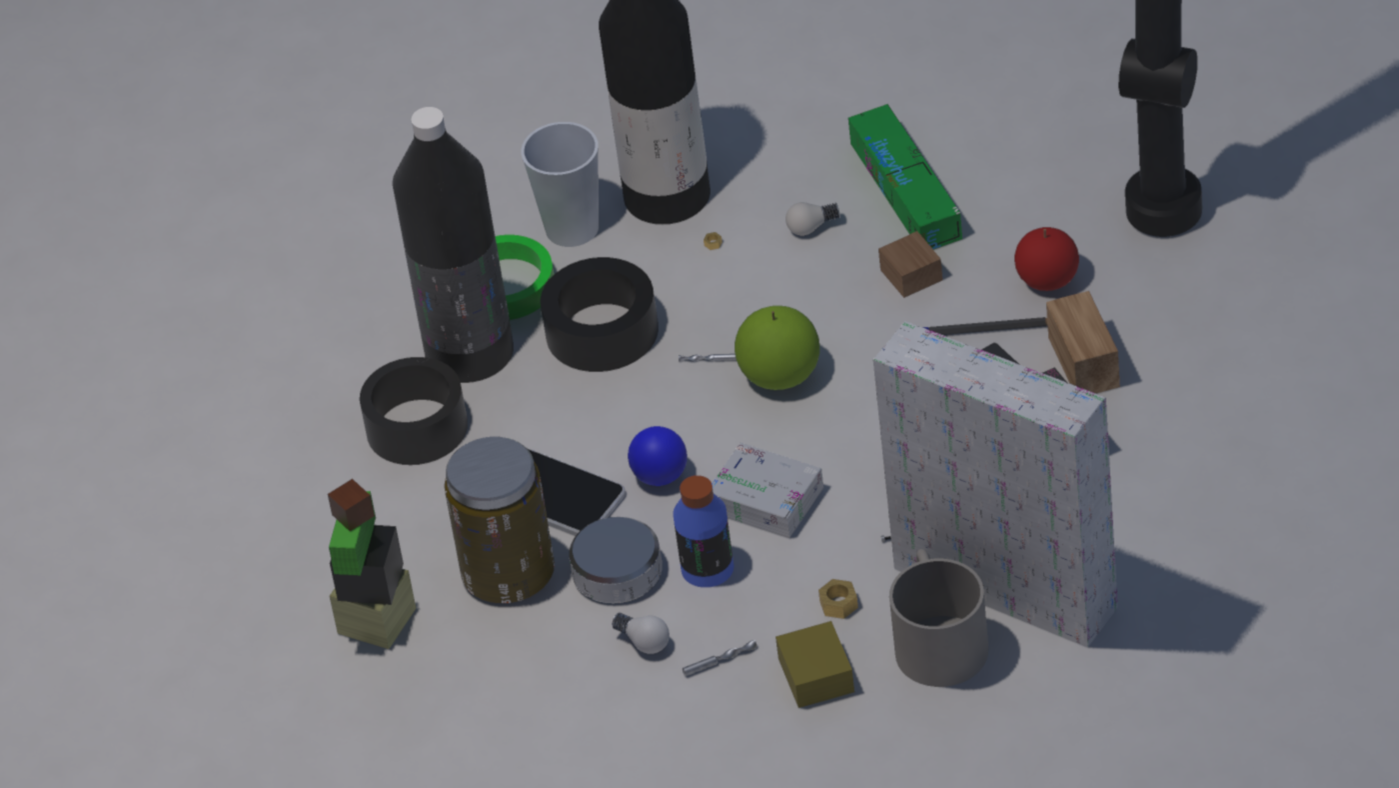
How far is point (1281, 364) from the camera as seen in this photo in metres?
4.922

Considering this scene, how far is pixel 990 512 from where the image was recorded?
4.640 metres

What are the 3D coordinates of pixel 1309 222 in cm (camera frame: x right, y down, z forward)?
(60.0, -16.9, 505.4)

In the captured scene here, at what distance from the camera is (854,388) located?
4955 millimetres

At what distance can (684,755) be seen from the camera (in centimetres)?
465.0

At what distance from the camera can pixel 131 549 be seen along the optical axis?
4897mm

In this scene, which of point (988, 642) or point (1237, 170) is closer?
point (988, 642)

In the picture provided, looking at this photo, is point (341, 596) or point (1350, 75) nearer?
point (341, 596)

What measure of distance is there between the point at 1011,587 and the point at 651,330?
51.3 centimetres

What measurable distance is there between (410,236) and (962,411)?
62.6 centimetres

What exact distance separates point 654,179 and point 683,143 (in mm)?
51

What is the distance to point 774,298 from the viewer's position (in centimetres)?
505.2

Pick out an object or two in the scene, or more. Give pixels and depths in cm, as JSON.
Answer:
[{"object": "block", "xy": [1082, 343], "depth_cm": 489.6}, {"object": "bottle", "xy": [452, 252], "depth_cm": 488.6}]

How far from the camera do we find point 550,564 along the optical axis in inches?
189.04

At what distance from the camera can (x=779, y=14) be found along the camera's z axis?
5.346 m

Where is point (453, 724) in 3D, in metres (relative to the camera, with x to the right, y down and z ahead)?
(-0.226, 0.302, 4.703)

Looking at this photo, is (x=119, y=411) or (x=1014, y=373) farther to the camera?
(x=119, y=411)

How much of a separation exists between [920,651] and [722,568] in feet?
0.765
